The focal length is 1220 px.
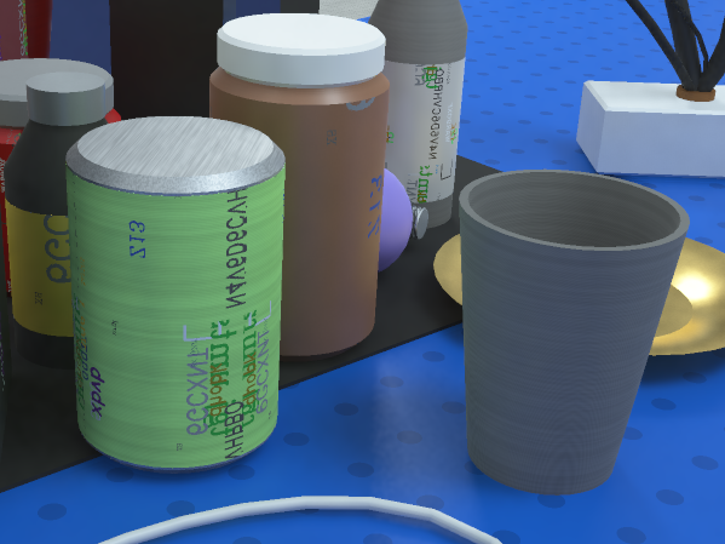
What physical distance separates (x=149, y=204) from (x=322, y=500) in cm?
11.5

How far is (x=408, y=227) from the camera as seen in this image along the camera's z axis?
1.872ft

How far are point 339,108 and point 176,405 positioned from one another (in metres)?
0.130

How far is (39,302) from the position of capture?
478 millimetres

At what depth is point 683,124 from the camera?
2.414 feet

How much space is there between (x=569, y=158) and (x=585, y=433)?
38.8cm

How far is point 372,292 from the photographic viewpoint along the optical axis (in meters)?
0.512

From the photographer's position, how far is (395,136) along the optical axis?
2.066 ft

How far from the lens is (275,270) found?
1.370 feet

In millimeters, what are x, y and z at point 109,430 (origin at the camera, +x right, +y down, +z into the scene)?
(-88, 55, 420)

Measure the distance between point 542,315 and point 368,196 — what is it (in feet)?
0.380

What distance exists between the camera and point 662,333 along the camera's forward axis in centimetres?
54.1

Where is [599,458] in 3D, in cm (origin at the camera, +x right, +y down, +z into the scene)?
(8.2, 6.5, 42.8)

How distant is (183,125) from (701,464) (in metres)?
0.226

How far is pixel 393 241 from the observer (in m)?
0.563

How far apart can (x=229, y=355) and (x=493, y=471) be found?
0.342ft

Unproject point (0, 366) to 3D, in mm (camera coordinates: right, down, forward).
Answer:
(-131, 34, 435)

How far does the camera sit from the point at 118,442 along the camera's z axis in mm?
420
